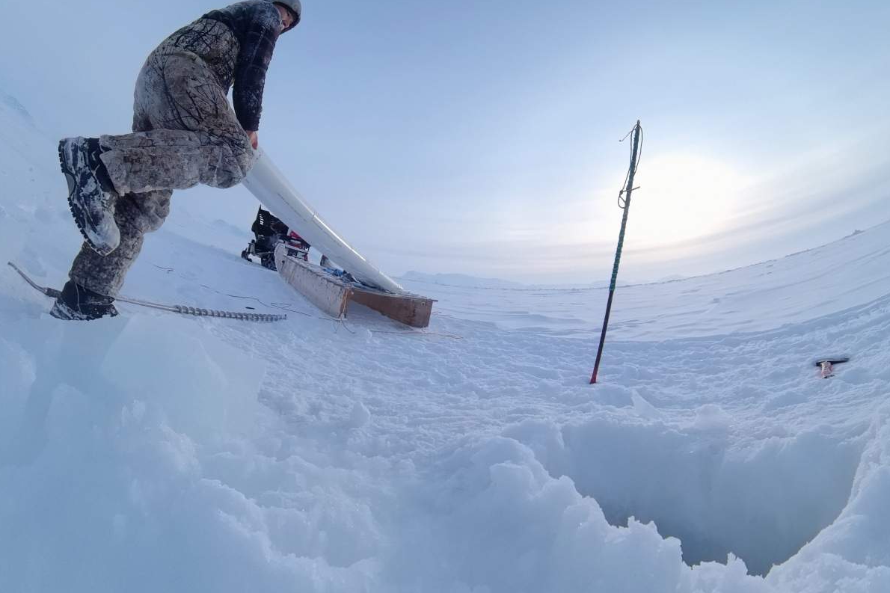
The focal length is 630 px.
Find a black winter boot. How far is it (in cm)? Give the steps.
Pixel: (89, 193)
Opposite edges: (73, 137), (106, 253)
Size in pixels = sqrt((106 - 73)^2 + (253 - 137)^2) = 121 px
Real size ≈ 31.0 cm
Distance from the camera = focal length * real size / size in pixels = 630 * 31.0 / 121 = 161.4 cm
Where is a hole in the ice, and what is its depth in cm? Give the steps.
Pixel: (713, 487)
Opposite edges: (546, 464), (844, 505)
Size in pixels = sqrt((844 - 546)^2 + (505 - 464)^2) = 301 px
Real size ≈ 79.2 cm
Distance from the camera = focal length * real size / size in pixels = 630 * 79.2 / 301 = 165.8 cm
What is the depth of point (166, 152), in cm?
169.3
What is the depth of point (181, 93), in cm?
179.3
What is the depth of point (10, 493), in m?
1.007
